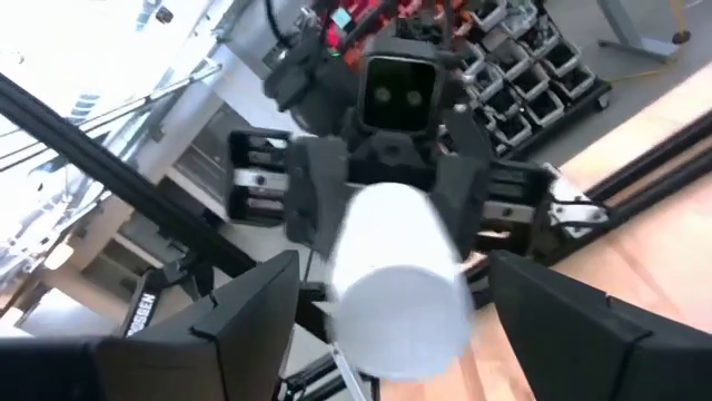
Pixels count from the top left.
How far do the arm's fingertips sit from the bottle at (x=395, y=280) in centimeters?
2.7 cm
